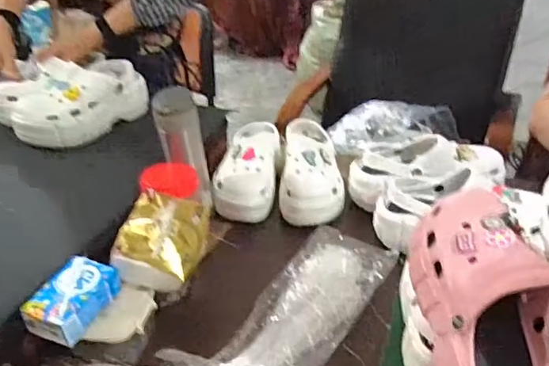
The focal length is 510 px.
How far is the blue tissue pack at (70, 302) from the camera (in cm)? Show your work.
Endpoints: (99, 262), (38, 337)
Physical size ~ 12.0 cm
Size in pixels = sqrt((99 - 38)**2 + (337 - 262)**2) = 97 px
Depth = focal length * physical size / size in pixels = 510 * 12.0 / 97 = 63.1 cm
